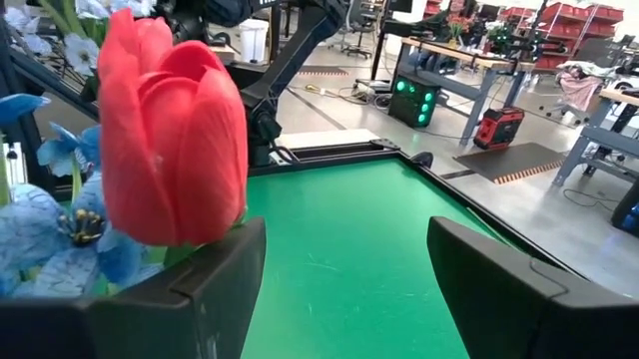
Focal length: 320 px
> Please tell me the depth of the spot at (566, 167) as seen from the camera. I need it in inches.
Looks like 111.5 inches.
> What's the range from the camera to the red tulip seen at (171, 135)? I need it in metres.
I'd estimate 0.066 metres.
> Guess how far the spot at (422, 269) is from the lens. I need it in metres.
I'd estimate 0.495 metres.
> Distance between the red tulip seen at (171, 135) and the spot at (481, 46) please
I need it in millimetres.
About 4021 millimetres apart.
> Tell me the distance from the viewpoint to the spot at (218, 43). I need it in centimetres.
I'd estimate 183.0 centimetres.
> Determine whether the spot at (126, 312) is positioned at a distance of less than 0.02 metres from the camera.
Nope
